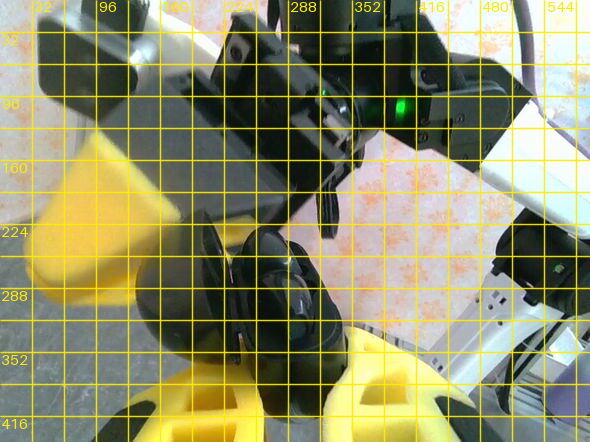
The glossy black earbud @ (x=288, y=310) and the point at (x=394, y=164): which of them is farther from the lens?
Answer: the point at (x=394, y=164)
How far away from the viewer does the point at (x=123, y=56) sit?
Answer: 14.5 centimetres
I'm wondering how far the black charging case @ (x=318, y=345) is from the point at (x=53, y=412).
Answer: 51.9 centimetres
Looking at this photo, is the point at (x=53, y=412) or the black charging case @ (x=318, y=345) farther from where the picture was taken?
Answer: the point at (x=53, y=412)
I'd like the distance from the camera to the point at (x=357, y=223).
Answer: 72.8 centimetres
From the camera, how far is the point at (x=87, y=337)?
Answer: 54.3 centimetres
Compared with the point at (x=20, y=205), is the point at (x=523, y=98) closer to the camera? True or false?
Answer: true
